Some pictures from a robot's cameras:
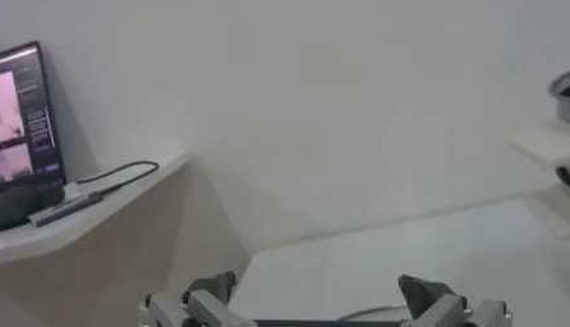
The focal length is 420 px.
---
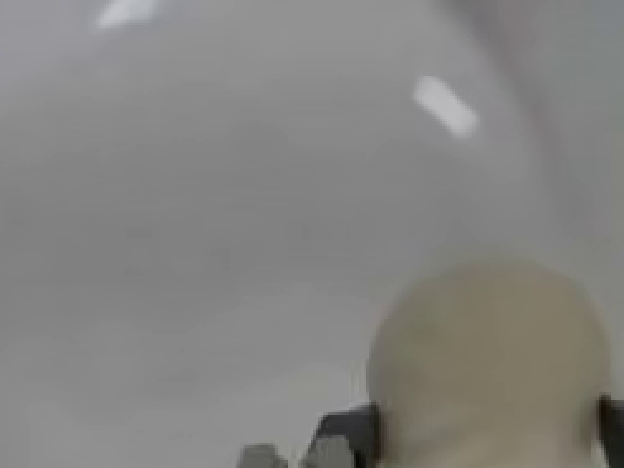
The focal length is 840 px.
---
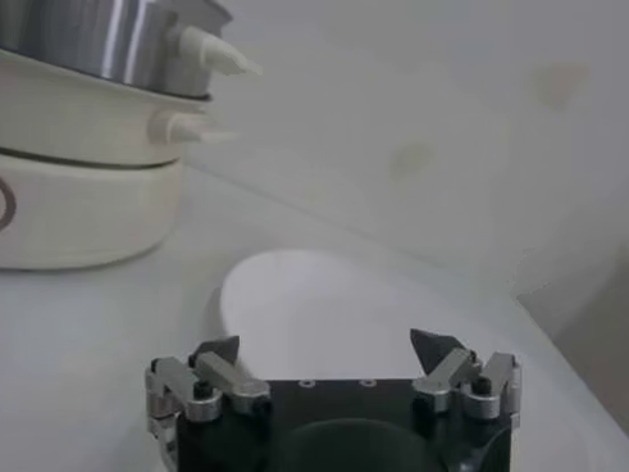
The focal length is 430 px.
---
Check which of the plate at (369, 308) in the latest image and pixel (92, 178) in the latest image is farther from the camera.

The plate at (369, 308) in the latest image is farther.

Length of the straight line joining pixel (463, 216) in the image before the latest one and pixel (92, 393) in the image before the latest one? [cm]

My estimate is 18.2 cm.

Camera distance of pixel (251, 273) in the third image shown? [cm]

Close to 37.9 cm.

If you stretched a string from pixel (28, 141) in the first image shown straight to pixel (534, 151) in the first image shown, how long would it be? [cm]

79.4 cm or so.

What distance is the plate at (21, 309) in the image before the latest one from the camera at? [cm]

I'd say 36.1 cm.

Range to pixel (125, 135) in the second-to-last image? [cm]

37.2 cm.

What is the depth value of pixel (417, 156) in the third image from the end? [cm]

About 67.7 cm from the camera.

